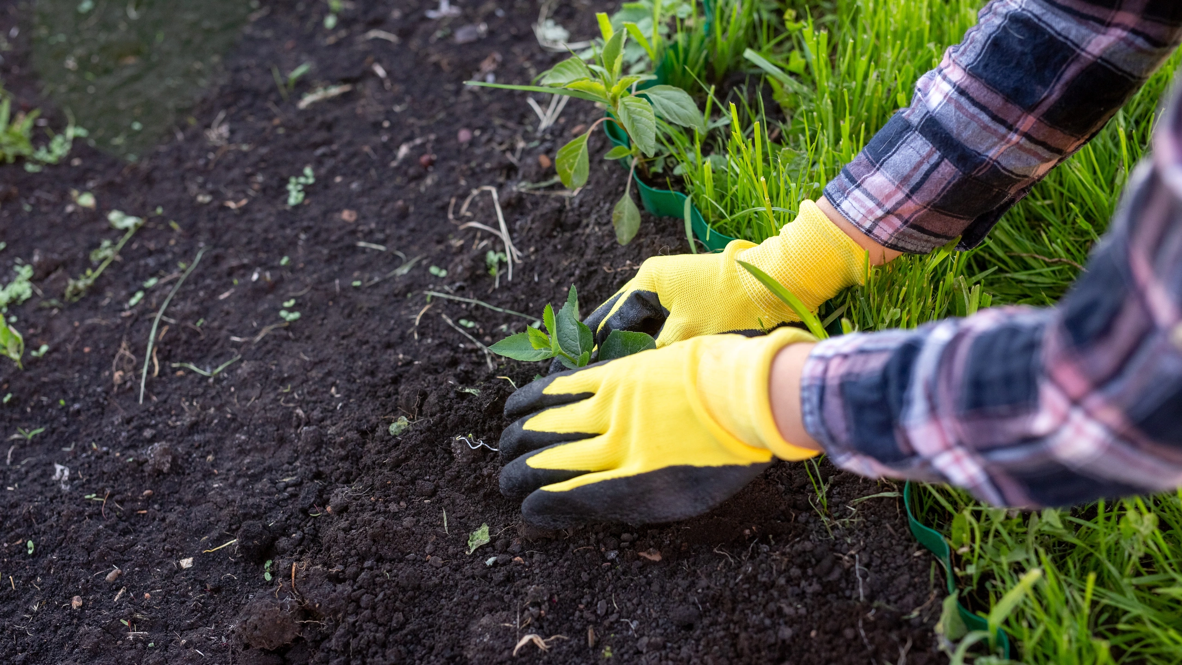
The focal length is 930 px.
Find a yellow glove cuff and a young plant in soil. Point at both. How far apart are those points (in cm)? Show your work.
Yellow glove cuff: at (747, 389), depth ~ 50.4 cm
Young plant in soil: at (618, 108), depth ~ 68.2 cm
Offset across the image ~ 20.5 cm
Depth offset = 68.2 - 50.4 = 17.8 cm
Straight-line distance = sqrt(offset across the image**2 + depth offset**2) = sqrt(20.5**2 + 17.8**2) = 27.1 cm
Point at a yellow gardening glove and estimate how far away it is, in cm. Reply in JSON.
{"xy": [647, 432], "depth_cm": 55.1}
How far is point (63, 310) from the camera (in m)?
0.863
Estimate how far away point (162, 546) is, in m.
0.659
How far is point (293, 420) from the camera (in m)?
0.715
